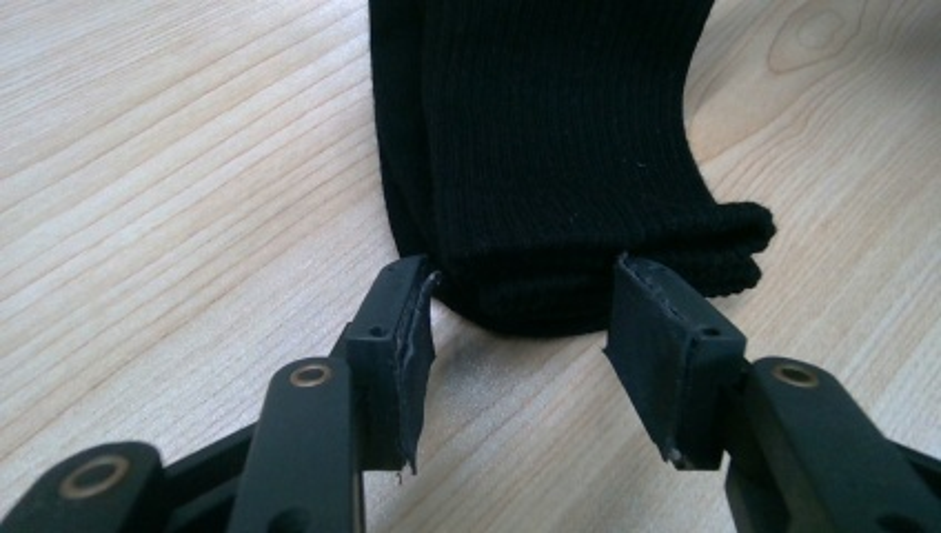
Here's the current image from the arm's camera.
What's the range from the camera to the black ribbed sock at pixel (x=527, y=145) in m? 0.126 m
